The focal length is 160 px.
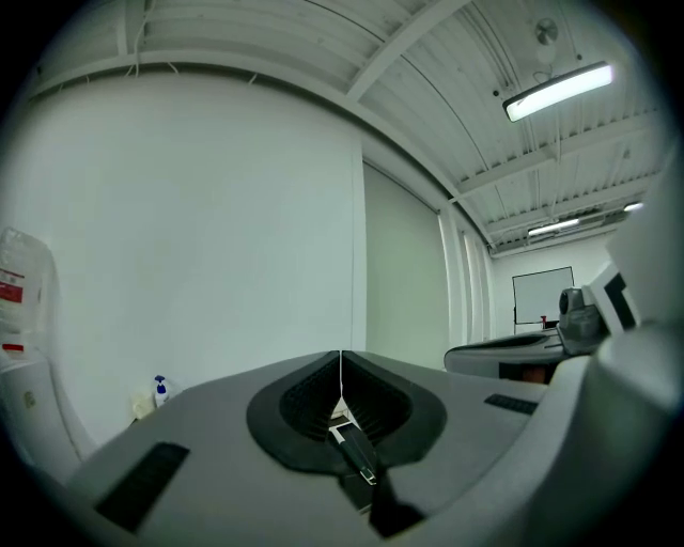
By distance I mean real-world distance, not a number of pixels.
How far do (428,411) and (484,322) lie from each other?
3.197m

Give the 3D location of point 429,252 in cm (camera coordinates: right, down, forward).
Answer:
(93.1, -21.2, 156.9)

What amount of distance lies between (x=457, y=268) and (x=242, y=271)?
206.9 centimetres

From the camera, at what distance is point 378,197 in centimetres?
129.2

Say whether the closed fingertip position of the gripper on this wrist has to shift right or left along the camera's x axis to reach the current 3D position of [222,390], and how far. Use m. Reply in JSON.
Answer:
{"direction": "left", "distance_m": 0.060}

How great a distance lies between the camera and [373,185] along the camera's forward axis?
128.8 centimetres

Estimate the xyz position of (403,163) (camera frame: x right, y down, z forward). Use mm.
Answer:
(621, -1080, 1362)

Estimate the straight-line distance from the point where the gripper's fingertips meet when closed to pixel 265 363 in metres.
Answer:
0.588

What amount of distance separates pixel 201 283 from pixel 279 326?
0.328m

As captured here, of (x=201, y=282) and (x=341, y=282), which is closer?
(x=201, y=282)

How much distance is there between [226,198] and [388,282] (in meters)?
1.081

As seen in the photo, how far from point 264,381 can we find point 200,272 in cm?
61.5

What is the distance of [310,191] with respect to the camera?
2.523ft

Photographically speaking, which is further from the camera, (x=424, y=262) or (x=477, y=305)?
(x=477, y=305)

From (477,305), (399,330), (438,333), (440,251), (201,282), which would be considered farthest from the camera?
(477,305)

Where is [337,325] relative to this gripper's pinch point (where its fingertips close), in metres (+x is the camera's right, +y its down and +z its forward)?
(-0.024, 0.187, 0.605)

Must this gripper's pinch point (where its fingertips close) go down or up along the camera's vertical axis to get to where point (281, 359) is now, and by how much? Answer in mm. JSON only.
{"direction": "down", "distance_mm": 286}

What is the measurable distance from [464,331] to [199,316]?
2194 mm

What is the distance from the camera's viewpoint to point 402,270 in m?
1.256

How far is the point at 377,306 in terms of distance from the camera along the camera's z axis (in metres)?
1.044

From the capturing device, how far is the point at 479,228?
2351 millimetres

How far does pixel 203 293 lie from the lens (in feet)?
1.518

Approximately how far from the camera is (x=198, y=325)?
433mm

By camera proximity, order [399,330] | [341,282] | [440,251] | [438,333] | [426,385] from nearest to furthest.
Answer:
[426,385]
[341,282]
[399,330]
[438,333]
[440,251]

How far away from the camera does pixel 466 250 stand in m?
2.298

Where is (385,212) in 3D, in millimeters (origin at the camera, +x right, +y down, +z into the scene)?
(377, -515, 1292)

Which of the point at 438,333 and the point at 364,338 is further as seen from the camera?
the point at 438,333
